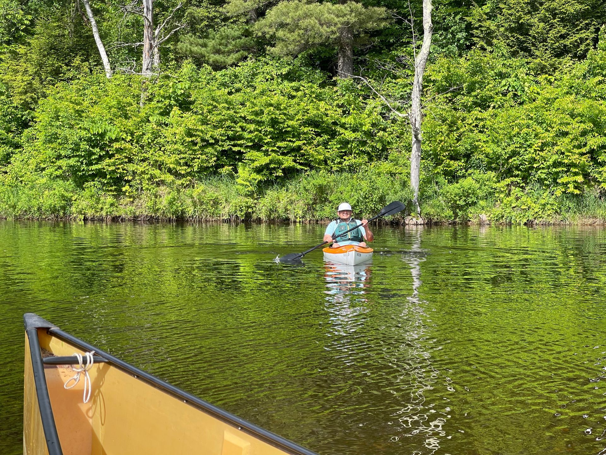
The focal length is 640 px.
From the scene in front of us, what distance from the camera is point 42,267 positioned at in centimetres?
1321

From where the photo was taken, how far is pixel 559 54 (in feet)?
110

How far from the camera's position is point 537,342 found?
7.27 metres

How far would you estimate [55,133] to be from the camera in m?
31.4

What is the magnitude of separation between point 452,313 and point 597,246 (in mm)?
10339

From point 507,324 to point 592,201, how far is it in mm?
20356

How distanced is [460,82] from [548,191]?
25.7 ft

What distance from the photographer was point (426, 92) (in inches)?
1266

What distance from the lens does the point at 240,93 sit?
31.6m

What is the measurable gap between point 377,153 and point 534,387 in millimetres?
26653

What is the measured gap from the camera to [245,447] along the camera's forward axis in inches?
123

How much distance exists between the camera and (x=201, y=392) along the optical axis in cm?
559

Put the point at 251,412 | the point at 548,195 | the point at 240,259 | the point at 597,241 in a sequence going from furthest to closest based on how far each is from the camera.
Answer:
the point at 548,195 > the point at 597,241 > the point at 240,259 > the point at 251,412

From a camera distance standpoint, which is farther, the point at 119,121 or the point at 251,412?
the point at 119,121

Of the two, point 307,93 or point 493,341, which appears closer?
point 493,341

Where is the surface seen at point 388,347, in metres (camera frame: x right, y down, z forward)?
(0.95, 1.32, 7.12)

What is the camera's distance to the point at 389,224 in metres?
26.7

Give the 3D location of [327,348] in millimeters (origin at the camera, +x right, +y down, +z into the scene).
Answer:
(265, 1326, 7055)

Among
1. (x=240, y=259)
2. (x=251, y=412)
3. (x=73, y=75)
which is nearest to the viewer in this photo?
(x=251, y=412)

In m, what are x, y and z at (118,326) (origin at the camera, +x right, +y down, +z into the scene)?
(-2.29, 1.23, 7.95)

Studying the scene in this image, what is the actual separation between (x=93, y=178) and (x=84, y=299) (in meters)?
22.6

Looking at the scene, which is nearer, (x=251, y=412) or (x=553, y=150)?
(x=251, y=412)

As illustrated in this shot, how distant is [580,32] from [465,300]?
88.2ft
